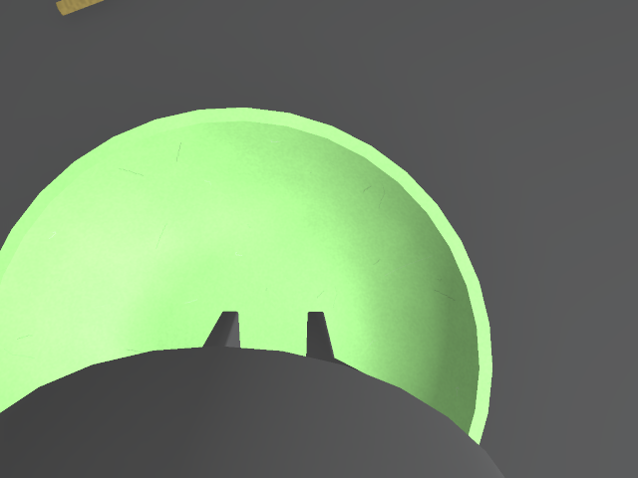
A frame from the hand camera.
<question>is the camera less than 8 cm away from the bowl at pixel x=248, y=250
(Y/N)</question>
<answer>N</answer>
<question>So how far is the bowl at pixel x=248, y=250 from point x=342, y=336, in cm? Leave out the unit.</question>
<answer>3.4</answer>
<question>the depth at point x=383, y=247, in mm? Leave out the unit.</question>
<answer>123</answer>
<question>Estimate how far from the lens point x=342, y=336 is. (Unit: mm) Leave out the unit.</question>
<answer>130</answer>
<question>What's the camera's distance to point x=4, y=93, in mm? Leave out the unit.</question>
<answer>131</answer>
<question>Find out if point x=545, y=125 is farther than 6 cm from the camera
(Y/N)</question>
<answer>Y</answer>
